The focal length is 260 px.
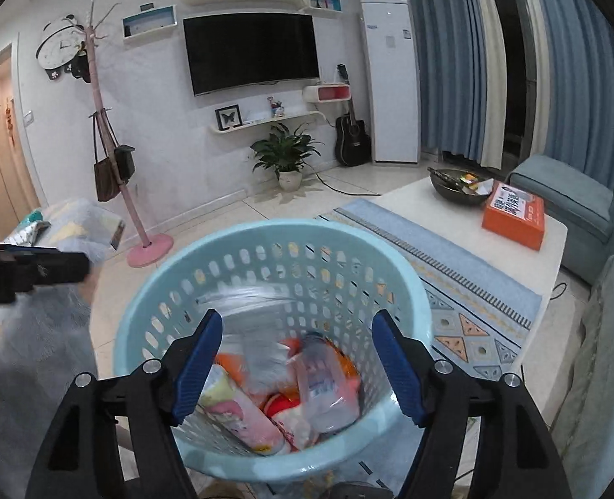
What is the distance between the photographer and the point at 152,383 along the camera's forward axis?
6.0 centimetres

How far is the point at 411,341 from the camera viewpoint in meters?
0.085

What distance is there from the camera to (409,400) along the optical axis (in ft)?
0.224

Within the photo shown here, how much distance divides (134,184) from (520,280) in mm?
2101

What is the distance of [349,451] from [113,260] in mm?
2081

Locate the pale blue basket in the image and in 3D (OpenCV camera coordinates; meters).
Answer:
(408, 297), at (0.080, 0.038, 0.191)

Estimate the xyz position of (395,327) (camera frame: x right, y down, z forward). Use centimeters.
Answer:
(3.5, 3.1, 9.4)

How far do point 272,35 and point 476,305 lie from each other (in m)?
2.162

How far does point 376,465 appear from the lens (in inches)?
9.75

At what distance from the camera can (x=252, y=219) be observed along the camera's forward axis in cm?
174.9

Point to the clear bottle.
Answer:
(323,389)

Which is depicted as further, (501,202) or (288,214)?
(288,214)

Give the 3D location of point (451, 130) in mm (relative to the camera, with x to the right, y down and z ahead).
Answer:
(1459, -1195, 2106)

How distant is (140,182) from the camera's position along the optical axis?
151.5cm

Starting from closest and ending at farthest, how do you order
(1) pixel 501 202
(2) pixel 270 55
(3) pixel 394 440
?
1. (3) pixel 394 440
2. (1) pixel 501 202
3. (2) pixel 270 55

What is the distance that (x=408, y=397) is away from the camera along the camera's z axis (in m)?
0.069

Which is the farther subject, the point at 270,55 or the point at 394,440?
the point at 270,55

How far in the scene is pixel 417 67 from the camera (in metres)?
1.783

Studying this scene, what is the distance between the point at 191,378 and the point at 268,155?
78.57 inches
